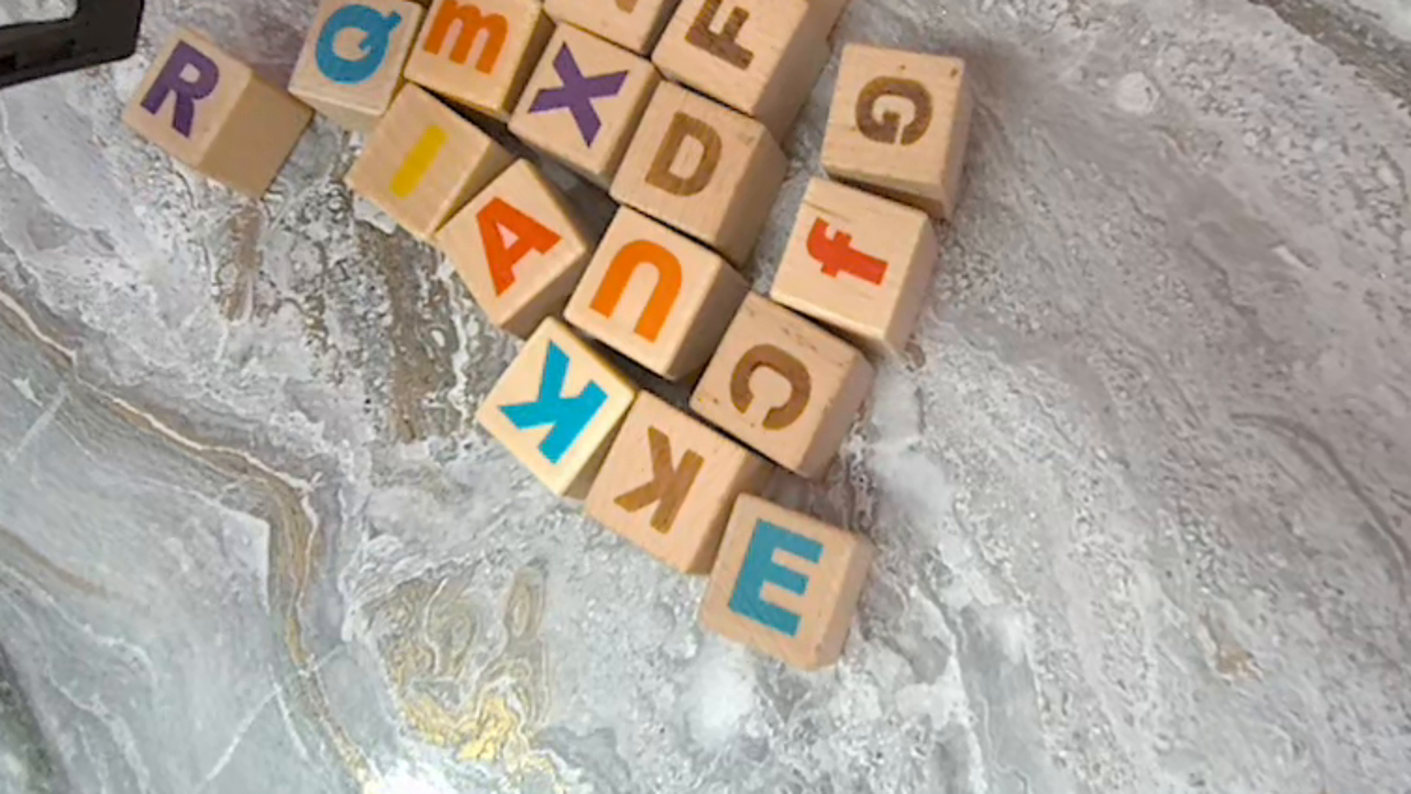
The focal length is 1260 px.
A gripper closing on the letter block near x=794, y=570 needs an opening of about 3.3cm.
